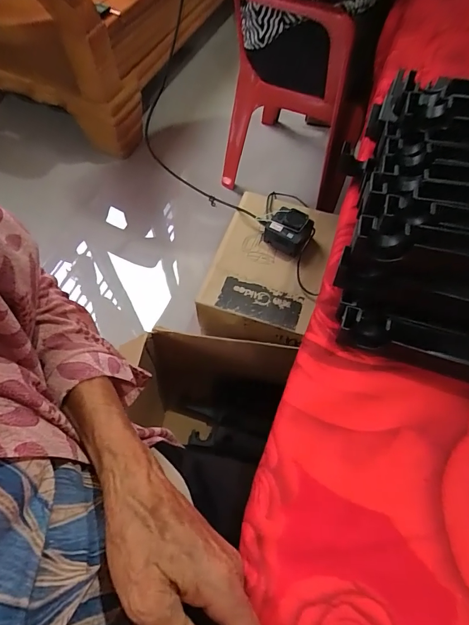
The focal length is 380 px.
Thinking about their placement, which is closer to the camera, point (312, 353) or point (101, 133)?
point (312, 353)

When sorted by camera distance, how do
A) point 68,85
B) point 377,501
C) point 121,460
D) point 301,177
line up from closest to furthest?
point 121,460
point 377,501
point 68,85
point 301,177

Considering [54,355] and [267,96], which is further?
[267,96]

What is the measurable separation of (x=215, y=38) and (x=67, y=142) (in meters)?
1.53

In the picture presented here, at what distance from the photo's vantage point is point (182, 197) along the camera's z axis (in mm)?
1476

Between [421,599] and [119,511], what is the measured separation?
0.20 metres

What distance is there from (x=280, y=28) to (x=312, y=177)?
64.8 centimetres

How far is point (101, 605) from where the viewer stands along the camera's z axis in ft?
0.74

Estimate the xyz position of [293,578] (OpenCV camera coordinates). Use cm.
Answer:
(3.9, 17.7, 25.5)

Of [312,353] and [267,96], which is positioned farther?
[267,96]

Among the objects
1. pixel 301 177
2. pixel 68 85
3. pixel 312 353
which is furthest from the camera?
pixel 301 177

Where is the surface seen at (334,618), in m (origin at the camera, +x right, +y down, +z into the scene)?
(0.063, 0.194, 0.243)

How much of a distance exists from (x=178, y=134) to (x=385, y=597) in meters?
1.59

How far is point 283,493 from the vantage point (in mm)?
288

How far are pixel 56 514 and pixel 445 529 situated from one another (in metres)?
0.26

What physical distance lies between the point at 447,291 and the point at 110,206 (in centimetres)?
149.3

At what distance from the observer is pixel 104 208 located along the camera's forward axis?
1.57 meters

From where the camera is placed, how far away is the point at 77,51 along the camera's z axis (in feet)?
3.23

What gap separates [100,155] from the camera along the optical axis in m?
1.24

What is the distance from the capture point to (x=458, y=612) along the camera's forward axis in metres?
0.25

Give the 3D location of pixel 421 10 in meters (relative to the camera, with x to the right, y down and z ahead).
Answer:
(0.344, -0.556, 0.706)

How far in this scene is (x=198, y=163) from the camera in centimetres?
140.4

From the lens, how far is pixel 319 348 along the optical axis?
35.3 centimetres
